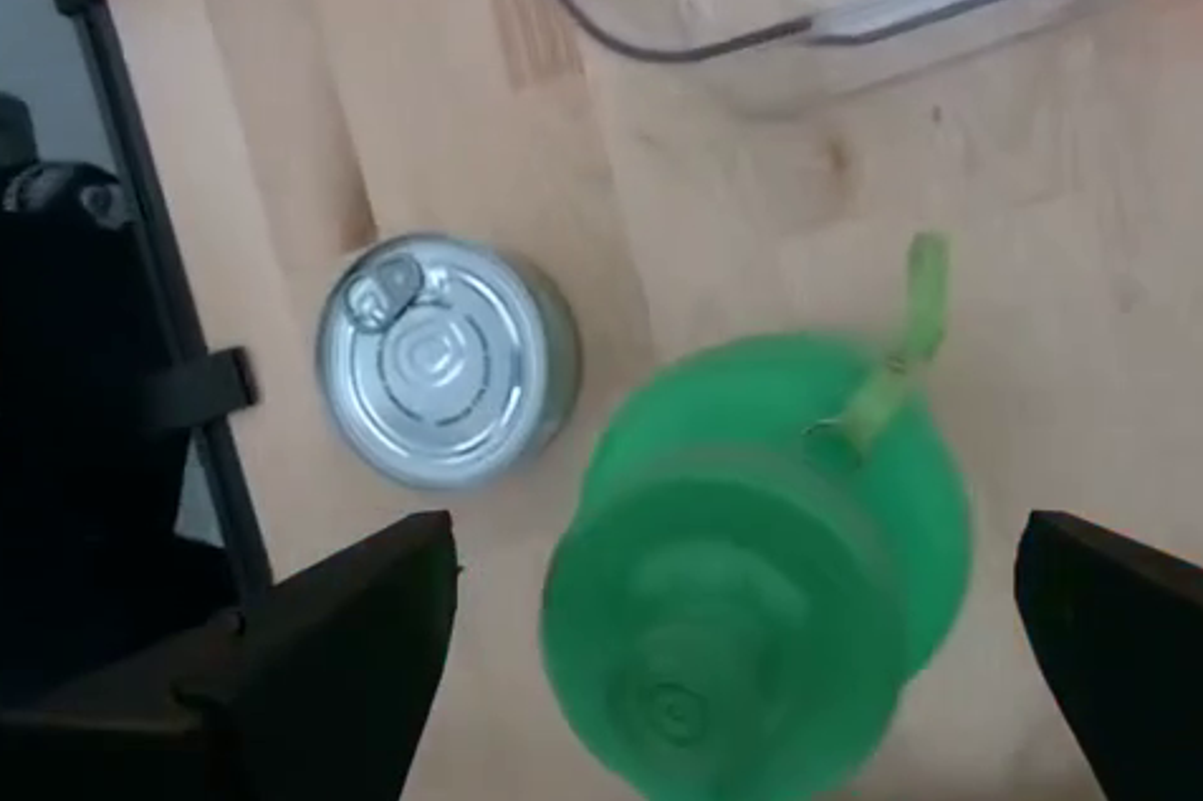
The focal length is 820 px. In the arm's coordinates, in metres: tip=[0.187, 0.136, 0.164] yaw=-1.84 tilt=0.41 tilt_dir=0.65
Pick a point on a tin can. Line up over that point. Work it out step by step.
Tin can: at (443, 365)
Going straight down, the gripper lands at: (855, 403)
Offset right in the picture ≈ -0.123 m
Offset up in the picture ≈ 0.012 m
Picture right, in the arm's axes = (cos(yaw), sin(yaw)) = (cos(-1.84), sin(-1.84)) = (-0.266, -0.964)
Picture up, in the arm's axes = (-sin(yaw), cos(yaw)) = (0.964, -0.266)
Move = offset right × picture right + offset up × picture up = -0.123 × (-0.266, -0.964) + 0.012 × (0.964, -0.266) = (0.044, 0.115) m
Target = tip + move = (0.187, 0.136) + (0.044, 0.115) = (0.231, 0.251) m
Distance to move = √(0.044² + 0.115²) = 0.123 m
Already lined up (within 0.02 m)? 0.123 ≥ 0.02, so no
